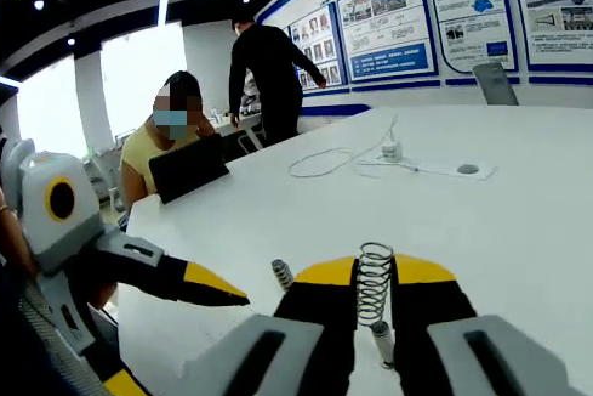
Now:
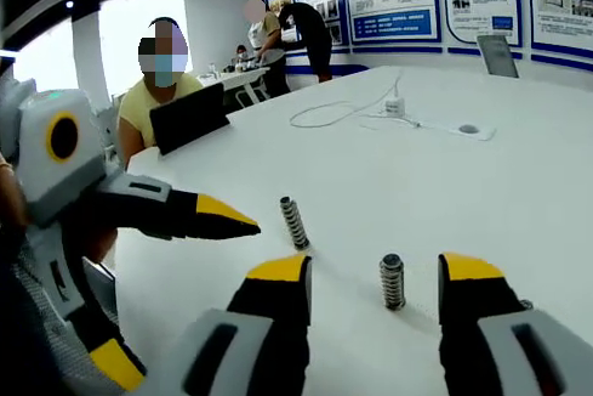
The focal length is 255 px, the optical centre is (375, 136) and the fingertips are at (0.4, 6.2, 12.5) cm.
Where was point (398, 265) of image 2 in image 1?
[385, 332]
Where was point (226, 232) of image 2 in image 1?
[215, 300]
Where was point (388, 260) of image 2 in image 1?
[377, 328]
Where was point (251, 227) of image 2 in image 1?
[239, 298]
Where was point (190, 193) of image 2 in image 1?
[181, 260]
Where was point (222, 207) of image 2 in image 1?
[211, 276]
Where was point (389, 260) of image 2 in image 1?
[379, 328]
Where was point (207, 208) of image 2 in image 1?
[196, 277]
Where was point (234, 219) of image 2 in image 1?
[222, 290]
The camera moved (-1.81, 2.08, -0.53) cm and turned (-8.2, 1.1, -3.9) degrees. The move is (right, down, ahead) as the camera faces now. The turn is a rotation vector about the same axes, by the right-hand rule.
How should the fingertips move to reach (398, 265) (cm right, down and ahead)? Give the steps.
In image 1: (385, 332)
Lens distortion: too large to triangulate
Depth ≈ 14.1 cm
Right of the camera ≈ 1.4 cm
Down from the camera ≈ 7.8 cm
From the fingertips = (right, down, depth) - fingertips = (1.4, 7.8, 14.1) - (0.4, 6.2, 12.5) = (1.0, 1.6, 1.6) cm
Would the fingertips close on that exact spot? no
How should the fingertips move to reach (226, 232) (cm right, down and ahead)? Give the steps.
In image 1: (215, 300)
Lens distortion: too large to triangulate
Depth ≈ 14.2 cm
Right of the camera ≈ -10.1 cm
Down from the camera ≈ 6.5 cm
From the fingertips = (right, down, depth) - fingertips = (-10.1, 6.5, 14.2) - (0.4, 6.2, 12.5) = (-10.5, 0.3, 1.7) cm
Would the fingertips close on that exact spot? no
